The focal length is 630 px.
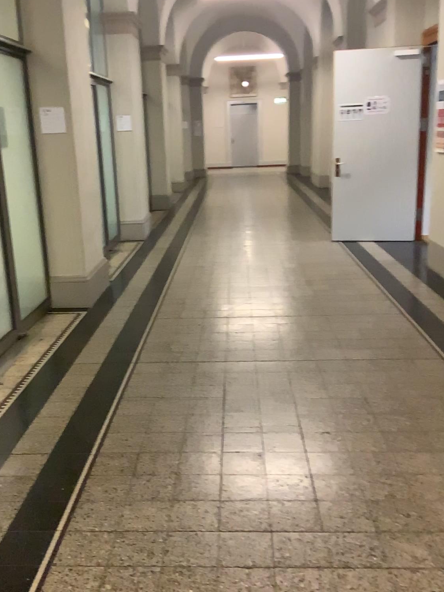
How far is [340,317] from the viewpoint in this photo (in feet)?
16.3

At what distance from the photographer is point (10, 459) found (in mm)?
2983

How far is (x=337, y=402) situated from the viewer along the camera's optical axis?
3521 mm

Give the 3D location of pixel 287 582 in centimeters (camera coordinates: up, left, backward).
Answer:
(-98, -22, -217)

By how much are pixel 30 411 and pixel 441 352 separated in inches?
105

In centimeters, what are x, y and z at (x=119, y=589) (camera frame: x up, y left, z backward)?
(-100, 35, -214)

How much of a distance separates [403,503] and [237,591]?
0.84 metres

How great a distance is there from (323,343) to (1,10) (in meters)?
3.36

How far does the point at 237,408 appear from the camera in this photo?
3489 mm

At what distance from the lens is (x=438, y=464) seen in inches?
113

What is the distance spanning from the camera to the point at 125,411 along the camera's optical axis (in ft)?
11.4

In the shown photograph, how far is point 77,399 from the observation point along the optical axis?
3640 millimetres

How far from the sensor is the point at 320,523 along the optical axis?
2.48 meters

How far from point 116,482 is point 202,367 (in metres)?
1.38

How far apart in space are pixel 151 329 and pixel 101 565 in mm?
2690

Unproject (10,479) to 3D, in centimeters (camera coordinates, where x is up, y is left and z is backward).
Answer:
(-83, 96, -281)

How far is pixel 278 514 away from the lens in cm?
254
